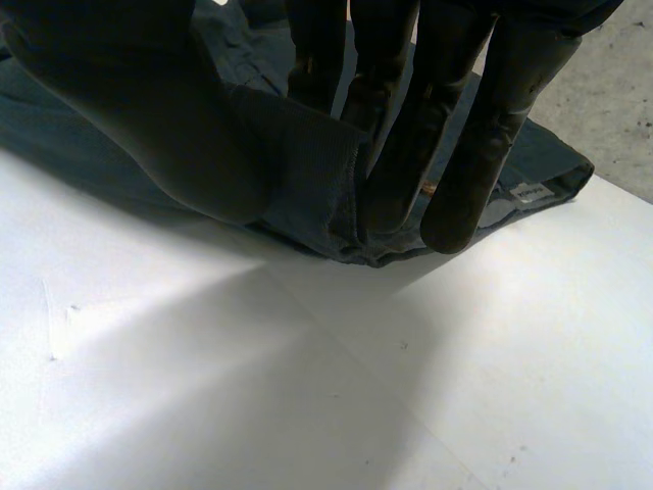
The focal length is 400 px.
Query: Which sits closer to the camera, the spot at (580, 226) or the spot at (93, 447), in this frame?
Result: the spot at (93, 447)
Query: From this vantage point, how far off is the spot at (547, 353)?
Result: 7.1 in
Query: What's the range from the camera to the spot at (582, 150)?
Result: 21.3 in
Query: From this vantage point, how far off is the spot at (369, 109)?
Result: 5.3 in
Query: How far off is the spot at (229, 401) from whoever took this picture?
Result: 4.5 in
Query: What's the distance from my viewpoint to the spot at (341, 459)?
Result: 4.4 in
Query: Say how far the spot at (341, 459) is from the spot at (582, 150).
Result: 22.9 in
